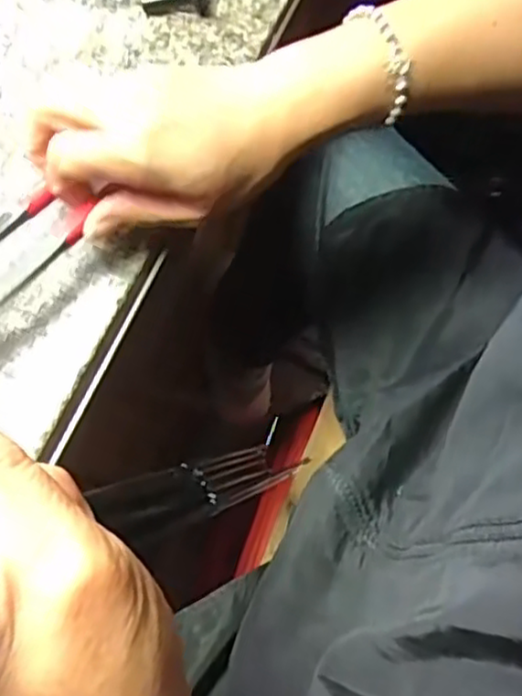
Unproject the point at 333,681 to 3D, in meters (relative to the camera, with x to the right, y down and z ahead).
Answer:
(0.028, 0.130, 0.279)

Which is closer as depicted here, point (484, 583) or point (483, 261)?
point (484, 583)

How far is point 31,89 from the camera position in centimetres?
37.6

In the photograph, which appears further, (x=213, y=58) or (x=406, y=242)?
(x=406, y=242)

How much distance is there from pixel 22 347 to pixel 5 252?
0.173ft

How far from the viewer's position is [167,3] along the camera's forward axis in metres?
0.40

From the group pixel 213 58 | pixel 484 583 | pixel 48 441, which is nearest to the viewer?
pixel 484 583

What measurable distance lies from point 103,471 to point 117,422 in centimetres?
8.1

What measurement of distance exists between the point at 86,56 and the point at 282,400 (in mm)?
754

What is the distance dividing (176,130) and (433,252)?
0.27m

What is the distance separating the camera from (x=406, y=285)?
1.696ft

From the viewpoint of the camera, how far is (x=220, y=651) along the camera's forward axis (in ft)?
1.36

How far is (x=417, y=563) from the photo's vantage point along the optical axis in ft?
1.06

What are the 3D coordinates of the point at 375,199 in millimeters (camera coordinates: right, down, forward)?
(85, -111, 525)

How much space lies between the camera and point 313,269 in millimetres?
524

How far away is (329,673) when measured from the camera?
28.5cm

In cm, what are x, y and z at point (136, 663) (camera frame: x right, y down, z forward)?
(-2.5, 6.4, 14.2)

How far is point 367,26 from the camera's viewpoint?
32.4 centimetres

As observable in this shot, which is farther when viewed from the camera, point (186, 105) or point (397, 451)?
point (397, 451)

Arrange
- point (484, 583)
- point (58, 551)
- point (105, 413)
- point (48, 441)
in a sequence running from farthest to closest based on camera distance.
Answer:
point (105, 413) → point (48, 441) → point (484, 583) → point (58, 551)

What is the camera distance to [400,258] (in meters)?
0.52

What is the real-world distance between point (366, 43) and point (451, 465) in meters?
0.20

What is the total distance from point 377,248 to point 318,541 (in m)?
0.24
